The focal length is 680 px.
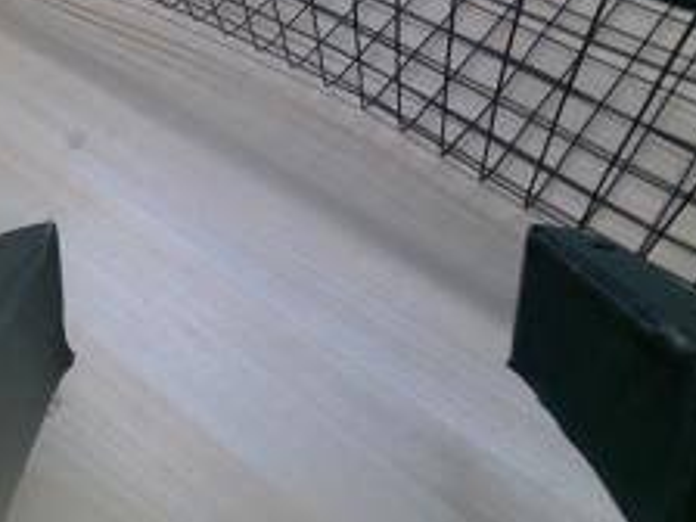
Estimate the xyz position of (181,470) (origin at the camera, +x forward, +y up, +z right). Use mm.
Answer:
(149, -47, -37)

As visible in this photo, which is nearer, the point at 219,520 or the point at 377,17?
the point at 219,520

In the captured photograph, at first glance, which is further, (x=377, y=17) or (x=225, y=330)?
(x=377, y=17)

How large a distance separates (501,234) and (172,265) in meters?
0.083

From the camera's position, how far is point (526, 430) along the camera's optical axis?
0.497ft

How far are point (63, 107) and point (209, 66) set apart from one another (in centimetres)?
4.8

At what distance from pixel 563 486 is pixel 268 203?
0.094 meters

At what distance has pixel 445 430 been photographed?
15.2cm

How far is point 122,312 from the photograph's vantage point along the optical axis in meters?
0.167

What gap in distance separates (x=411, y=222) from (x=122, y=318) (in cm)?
7.7

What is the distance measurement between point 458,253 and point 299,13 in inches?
3.83

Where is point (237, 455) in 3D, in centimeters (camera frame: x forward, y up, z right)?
(15.0, -4.3, -2.5)

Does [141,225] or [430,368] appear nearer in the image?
[430,368]

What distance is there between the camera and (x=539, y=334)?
0.101 metres

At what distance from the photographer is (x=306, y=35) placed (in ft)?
0.668

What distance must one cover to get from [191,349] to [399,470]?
0.055m

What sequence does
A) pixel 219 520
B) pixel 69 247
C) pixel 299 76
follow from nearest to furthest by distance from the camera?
pixel 219 520
pixel 69 247
pixel 299 76

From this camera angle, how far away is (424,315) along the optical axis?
0.537 feet

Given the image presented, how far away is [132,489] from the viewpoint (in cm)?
14.7

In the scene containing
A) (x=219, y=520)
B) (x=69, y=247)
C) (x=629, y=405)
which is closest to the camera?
(x=629, y=405)

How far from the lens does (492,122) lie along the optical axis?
0.182m

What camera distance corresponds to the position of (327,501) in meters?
0.146

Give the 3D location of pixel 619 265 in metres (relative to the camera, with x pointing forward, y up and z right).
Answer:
(0.090, 0.000, 0.033)
